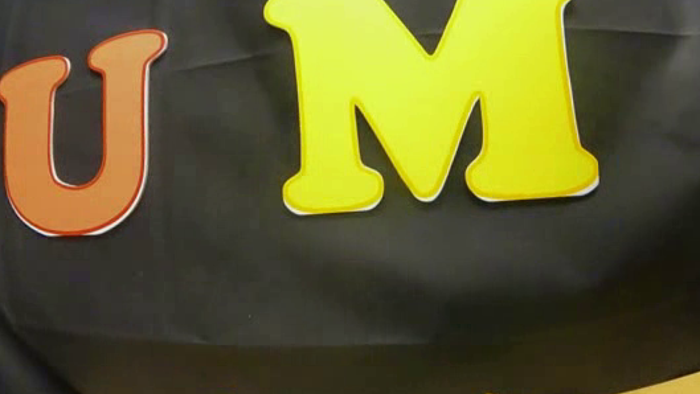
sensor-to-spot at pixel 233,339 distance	17in
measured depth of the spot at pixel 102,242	17in
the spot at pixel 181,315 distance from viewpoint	17in
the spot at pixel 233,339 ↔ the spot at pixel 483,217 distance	12in
